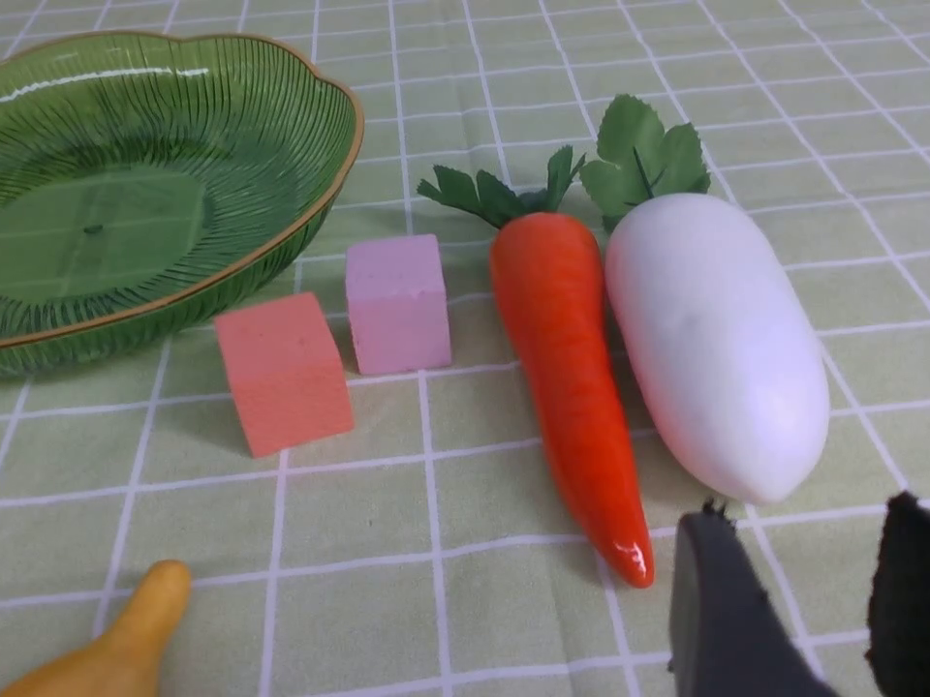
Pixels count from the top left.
<question>I'd like to know the width of the radish located at (x=715, y=339).</question>
<answer>2.4 inches.</answer>
<question>How far away from the viewer does the radish located at (x=715, y=339) sit?</question>
<answer>10.8 inches.</answer>
